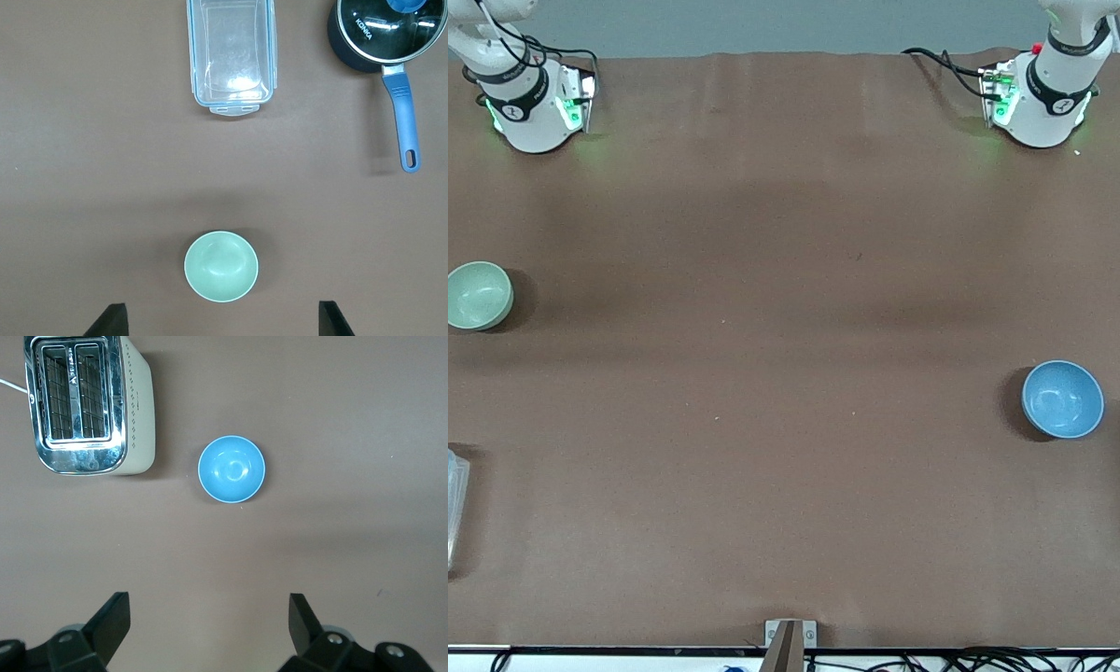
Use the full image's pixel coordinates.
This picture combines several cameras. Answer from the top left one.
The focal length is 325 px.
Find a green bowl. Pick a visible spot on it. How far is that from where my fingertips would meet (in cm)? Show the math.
Where the fingertips would meet: pixel (223, 308), depth ≈ 16.4 cm
Green bowl: pixel (222, 266), depth ≈ 63.1 cm
Forward = object depth - fingertip depth = 63.1 - 16.4 = 46.7 cm
Right of the fingertips ≈ -3.3 cm
Down from the fingertips ≈ 9.0 cm
Distance = sqrt(forward^2 + right^2 + down^2) = sqrt(46.7^2 + (-3.3)^2 + 9.0^2) = 47.7 cm
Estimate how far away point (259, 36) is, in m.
0.530
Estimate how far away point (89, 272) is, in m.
0.647
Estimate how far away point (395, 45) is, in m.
0.494
